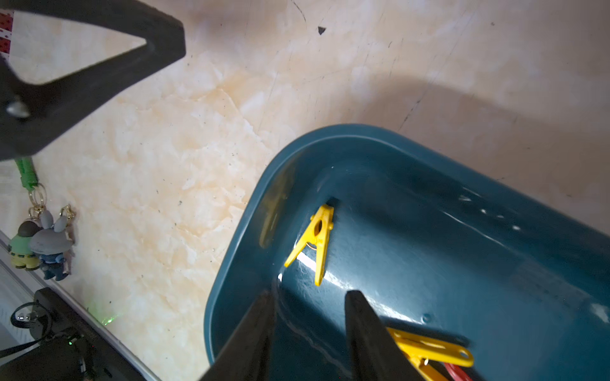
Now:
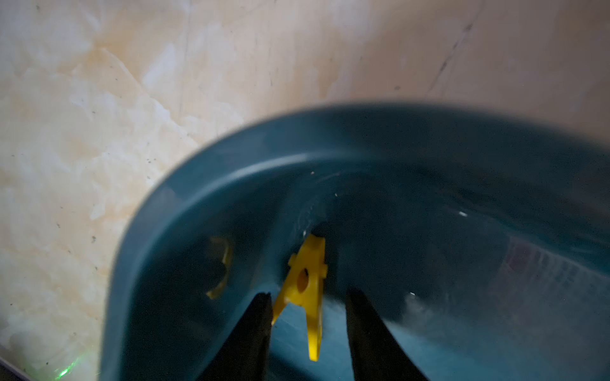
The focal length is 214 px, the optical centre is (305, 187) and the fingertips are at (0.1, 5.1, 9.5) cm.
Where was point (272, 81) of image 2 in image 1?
[315, 117]
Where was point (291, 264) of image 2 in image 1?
[312, 219]
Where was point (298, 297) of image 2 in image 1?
[314, 238]
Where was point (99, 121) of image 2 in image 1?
[207, 128]
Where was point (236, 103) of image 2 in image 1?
[293, 126]
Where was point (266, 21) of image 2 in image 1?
[316, 87]
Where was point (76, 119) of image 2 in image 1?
[191, 125]
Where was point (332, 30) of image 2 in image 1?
[350, 95]
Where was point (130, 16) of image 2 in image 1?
[241, 75]
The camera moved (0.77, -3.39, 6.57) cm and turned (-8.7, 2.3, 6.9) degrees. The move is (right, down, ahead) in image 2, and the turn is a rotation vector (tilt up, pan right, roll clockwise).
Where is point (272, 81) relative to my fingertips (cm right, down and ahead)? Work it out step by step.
Same point in image 1: (315, 117)
Lens distortion: small
Corrected for the turn = (315, 117) rotated by (8.7, -2.3, -6.9) degrees = (296, 79)
Disparity in x = 296 − 272 = 24 px
Pixels from centre = 296 − 305 = -9 px
Depth = (focal length × move right − pixels from centre × move ahead) ÷ disparity = (214 × 0.77 − (-9) × 6.57) ÷ 24 = (164.78 − (-59.13)) ÷ 24 = 223.91 ÷ 24 = 9.3 cm
Right of the camera ≈ -1.5 cm
Down from the camera ≈ -4.3 cm
From the fingertips = (right, down, depth) − fingertips = (-1.5, -4.3, 9.3) − (0.1, 5.1, 9.5) = (-1.6, -9.4, -0.2) cm
Between the fingers? no
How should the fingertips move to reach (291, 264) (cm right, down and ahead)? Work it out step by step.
Same point in image 1: (312, 219)
Lens distortion: small
Corrected for the turn = (312, 219) rotated by (8.7, -2.3, -6.9) degrees = (305, 186)
Disparity in y = 186 − 264 = -78 px
Pixels from centre = 186 − 187 = -1 px
Depth = (focal length × move down − pixels from centre × move ahead) ÷ disparity = (214 × (-3.39) − (-1) × 6.57) ÷ (-78) = (-725.46 − (-6.57)) ÷ (-78) = -718.89 ÷ (-78) = 9.2 cm
Right of the camera ≈ -0.6 cm
Down from the camera ≈ 3.1 cm
From the fingertips = (right, down, depth) − fingertips = (-0.6, 3.1, 9.2) − (0.1, 5.1, 9.5) = (-0.7, -2.0, -0.3) cm
Between the fingers? no
